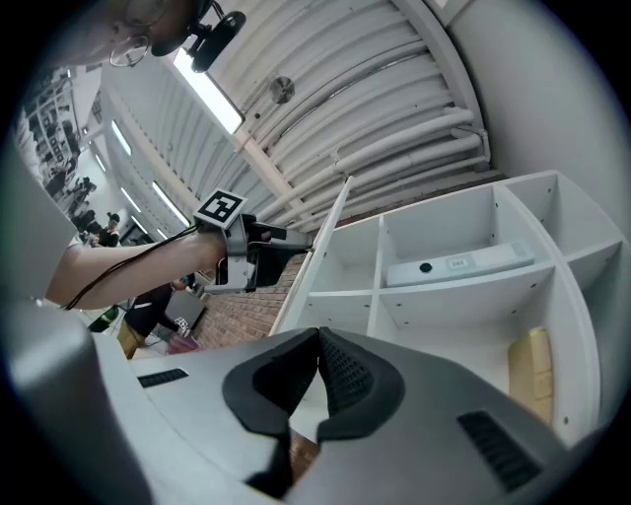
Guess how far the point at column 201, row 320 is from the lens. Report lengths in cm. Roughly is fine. 201
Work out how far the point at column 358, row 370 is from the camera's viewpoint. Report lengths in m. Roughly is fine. 0.06
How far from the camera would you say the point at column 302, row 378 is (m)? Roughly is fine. 0.08
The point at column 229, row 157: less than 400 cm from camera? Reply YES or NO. YES
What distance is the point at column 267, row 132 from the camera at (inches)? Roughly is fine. 54
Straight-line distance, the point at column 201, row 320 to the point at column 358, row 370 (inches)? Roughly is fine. 117
